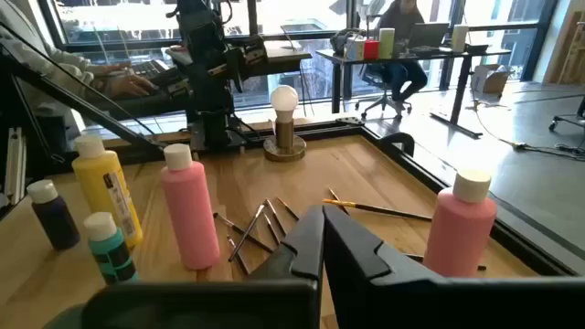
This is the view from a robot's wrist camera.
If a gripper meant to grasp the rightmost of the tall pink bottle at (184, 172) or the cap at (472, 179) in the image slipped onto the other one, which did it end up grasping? the tall pink bottle
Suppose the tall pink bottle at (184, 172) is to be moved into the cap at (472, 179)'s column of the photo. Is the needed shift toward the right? yes
